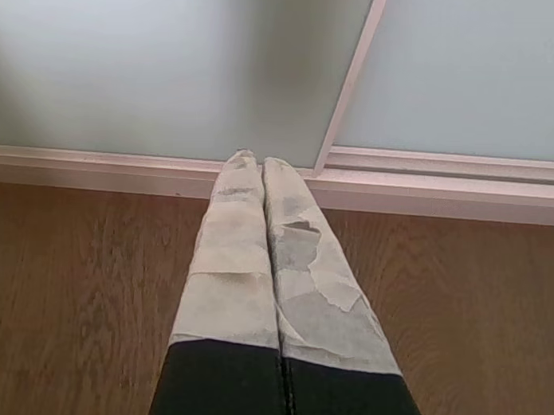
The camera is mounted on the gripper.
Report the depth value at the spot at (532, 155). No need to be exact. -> 0.68 m.
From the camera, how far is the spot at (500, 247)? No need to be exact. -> 0.81 m.
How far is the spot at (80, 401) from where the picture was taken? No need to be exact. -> 0.62 m.
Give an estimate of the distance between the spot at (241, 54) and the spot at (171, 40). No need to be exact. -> 0.07 m.
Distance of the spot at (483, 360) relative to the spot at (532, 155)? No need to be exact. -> 0.28 m.
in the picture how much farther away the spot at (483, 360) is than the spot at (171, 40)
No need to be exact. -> 0.24 m.
